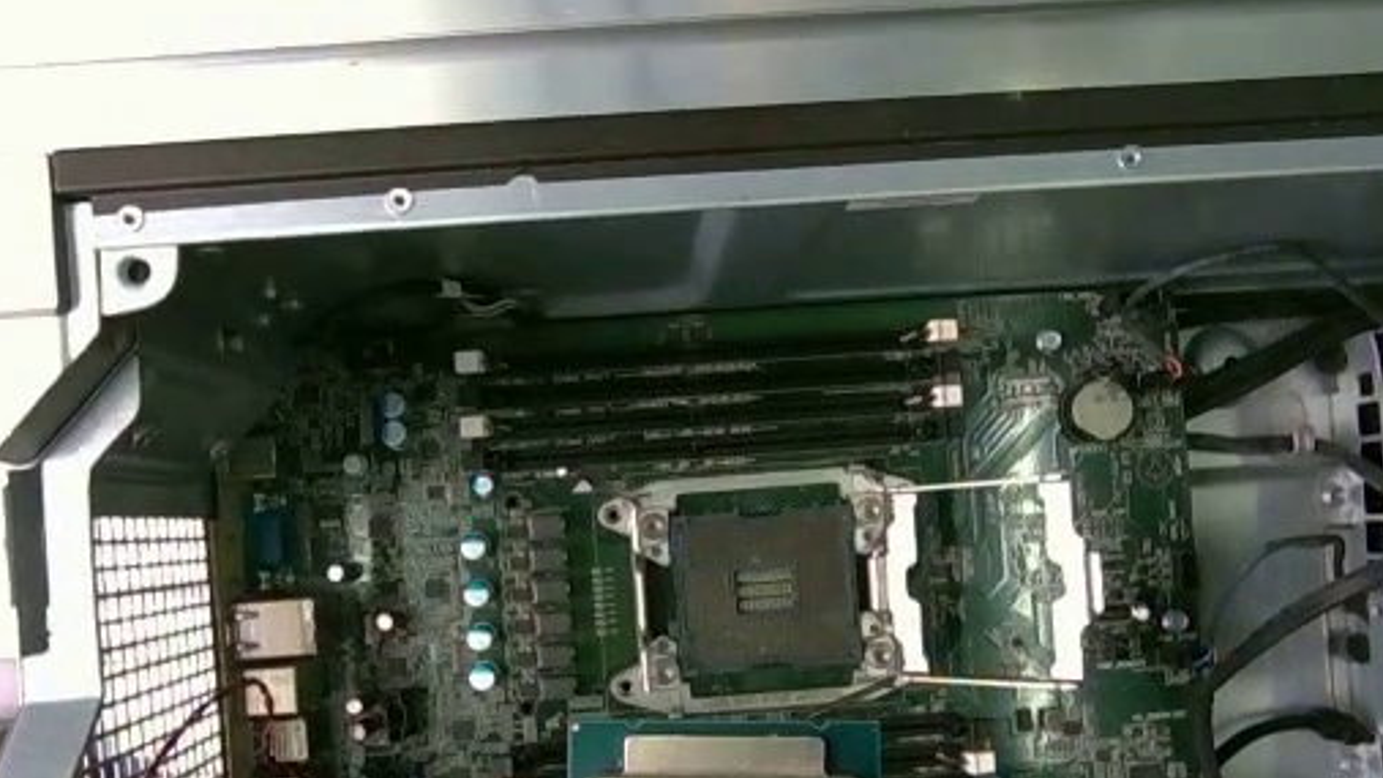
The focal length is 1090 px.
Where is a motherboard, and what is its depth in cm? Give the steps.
Location: (901, 520)
Opposite edges: (269, 690), (1195, 653)
Span in pixels = sqrt((1195 - 269)**2 + (690 - 653)**2) = 927 px
Actual span ~ 28.6 cm
Distance from the camera = focal length * actual span / span in pixels = 1090 * 28.6 / 927 = 33.6 cm
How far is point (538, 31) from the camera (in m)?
0.374
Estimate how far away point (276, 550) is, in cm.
33.9
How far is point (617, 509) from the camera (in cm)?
34.9
